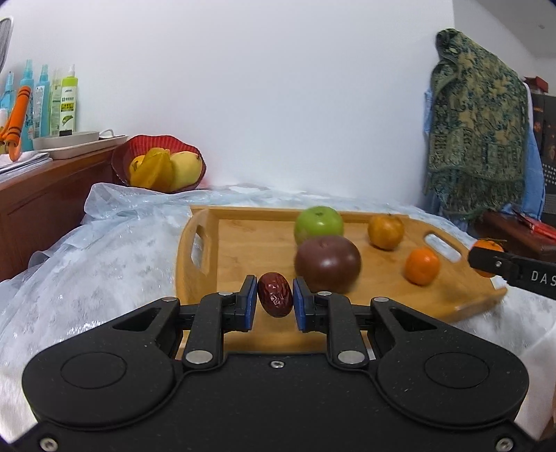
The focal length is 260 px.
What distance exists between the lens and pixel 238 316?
0.328 ft

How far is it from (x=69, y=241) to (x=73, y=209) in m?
0.12

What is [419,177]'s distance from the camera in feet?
2.64

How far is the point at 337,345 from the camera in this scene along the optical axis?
0.07 metres

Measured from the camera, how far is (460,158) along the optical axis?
62.9cm

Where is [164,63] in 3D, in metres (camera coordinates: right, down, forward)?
(-0.308, -0.430, 0.571)

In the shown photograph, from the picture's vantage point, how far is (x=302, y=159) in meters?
0.73

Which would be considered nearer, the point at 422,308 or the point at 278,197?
the point at 422,308

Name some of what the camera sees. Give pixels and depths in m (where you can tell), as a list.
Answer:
- dark purple round fruit [328, 263]: 0.227 m
- patterned cloth [476, 138]: 0.649 m
- wooden cabinet [41, 195]
- wrinkled red date [274, 295]: 0.141 m
- yellow-orange fruit [386, 231]: 0.326 m
- red bowl [161, 143]

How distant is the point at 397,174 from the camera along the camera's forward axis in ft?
2.59

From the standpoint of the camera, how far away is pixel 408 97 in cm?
69.7

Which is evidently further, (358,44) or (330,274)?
(358,44)

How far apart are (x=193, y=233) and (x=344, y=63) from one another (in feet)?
2.18

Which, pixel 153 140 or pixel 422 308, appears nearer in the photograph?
pixel 422 308

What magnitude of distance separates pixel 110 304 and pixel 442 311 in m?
0.31

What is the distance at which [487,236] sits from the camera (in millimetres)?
622

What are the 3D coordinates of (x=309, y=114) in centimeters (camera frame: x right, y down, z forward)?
(9.2, -29.5, 68.5)

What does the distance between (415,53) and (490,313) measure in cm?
81.5
